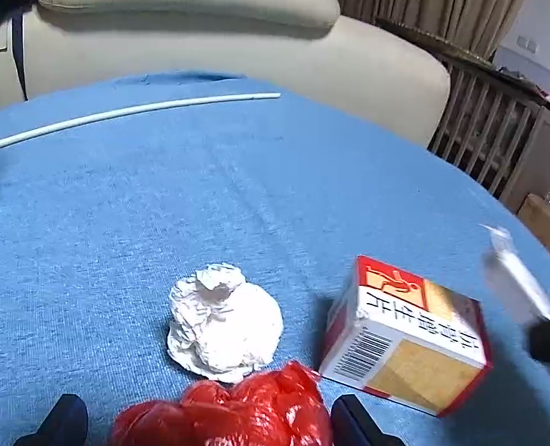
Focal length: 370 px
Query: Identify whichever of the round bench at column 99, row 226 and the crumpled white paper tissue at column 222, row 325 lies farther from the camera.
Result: The round bench is more distant.
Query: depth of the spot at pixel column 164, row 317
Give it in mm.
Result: I'd say 181 millimeters.
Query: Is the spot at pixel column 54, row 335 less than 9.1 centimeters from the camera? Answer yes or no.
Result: no
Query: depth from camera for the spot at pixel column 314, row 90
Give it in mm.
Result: I'd estimate 684 millimeters.
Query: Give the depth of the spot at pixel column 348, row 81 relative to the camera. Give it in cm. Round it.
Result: The depth is 69 centimeters.
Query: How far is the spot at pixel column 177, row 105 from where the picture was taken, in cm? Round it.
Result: The camera is 46 centimeters from the spot at pixel column 177, row 105.
